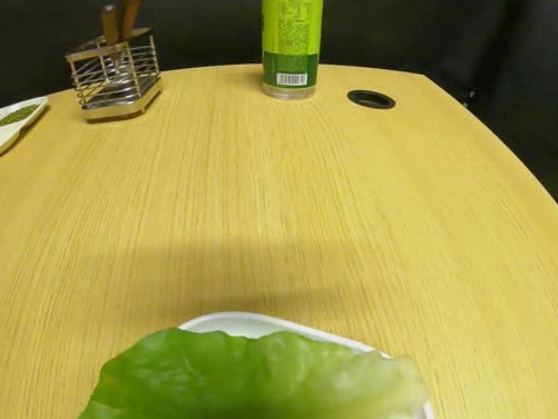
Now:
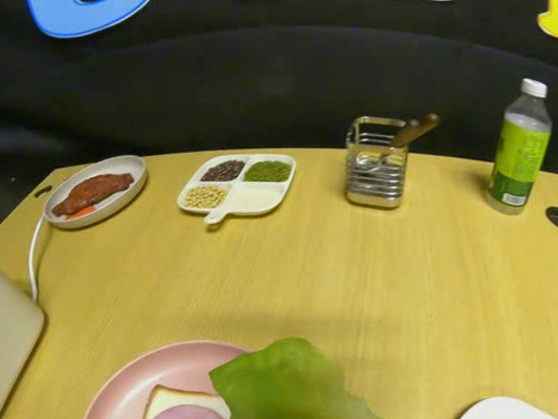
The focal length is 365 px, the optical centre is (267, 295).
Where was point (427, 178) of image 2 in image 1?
[192, 84]
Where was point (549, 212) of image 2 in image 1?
[353, 95]
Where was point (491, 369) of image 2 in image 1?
[227, 271]
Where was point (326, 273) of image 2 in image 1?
[30, 197]
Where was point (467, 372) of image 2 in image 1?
[187, 284]
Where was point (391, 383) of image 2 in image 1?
[71, 315]
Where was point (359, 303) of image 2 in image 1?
[53, 221]
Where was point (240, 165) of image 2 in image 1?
out of view
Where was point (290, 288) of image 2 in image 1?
out of view
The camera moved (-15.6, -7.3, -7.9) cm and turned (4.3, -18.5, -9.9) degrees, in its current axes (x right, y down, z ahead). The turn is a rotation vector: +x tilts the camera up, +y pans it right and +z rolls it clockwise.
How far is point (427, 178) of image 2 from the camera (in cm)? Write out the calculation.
In image 1: (192, 84)
Lens distortion: too large to triangulate
Depth by eye ~ 47.8 cm
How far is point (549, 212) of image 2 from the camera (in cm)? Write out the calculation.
In image 1: (353, 95)
Lens distortion: too large to triangulate
Depth by eye ~ 39.5 cm
